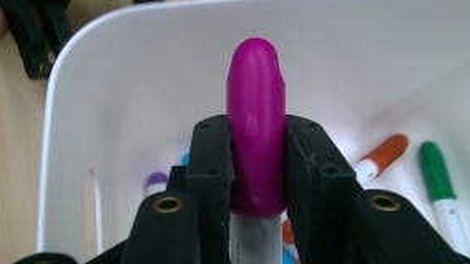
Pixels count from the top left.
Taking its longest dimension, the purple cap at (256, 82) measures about five centimetres.
